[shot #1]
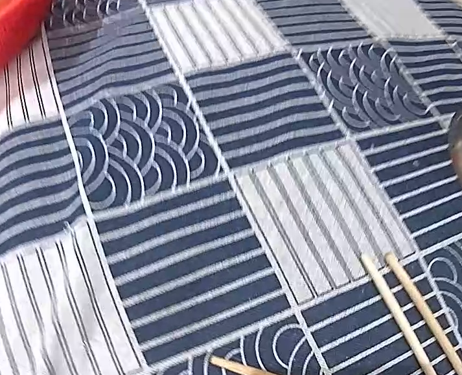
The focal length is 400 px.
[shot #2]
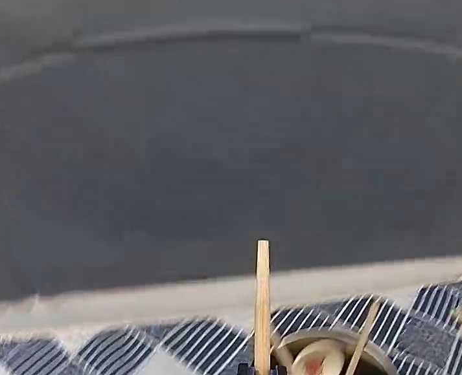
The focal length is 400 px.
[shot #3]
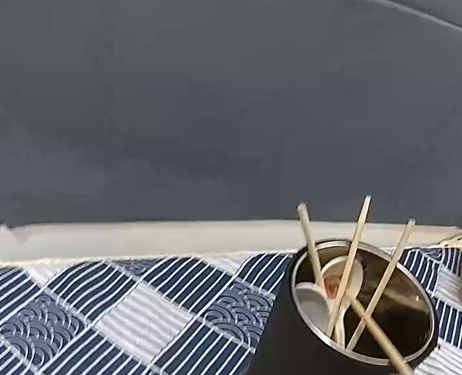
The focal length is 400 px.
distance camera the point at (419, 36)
Around 0.391 m
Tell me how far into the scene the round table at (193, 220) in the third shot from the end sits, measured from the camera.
Around 0.191 m
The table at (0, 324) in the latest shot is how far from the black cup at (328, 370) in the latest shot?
Around 0.318 m
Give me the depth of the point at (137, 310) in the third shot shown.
Around 0.379 m
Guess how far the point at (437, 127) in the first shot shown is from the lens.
Around 0.234 m
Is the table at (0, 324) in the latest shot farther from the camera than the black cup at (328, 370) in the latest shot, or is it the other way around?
The table
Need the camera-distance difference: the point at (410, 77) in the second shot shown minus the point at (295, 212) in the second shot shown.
Around -0.084 m
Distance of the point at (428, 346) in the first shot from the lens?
Around 0.168 m
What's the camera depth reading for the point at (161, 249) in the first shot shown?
Around 0.183 m
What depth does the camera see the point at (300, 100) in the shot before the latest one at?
Around 0.379 m
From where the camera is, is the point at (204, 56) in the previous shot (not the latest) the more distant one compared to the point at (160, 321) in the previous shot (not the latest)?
No
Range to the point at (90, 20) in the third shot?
Around 0.331 m
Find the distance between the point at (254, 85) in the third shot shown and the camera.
Around 0.404 m
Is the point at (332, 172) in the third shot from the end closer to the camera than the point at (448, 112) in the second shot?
Yes
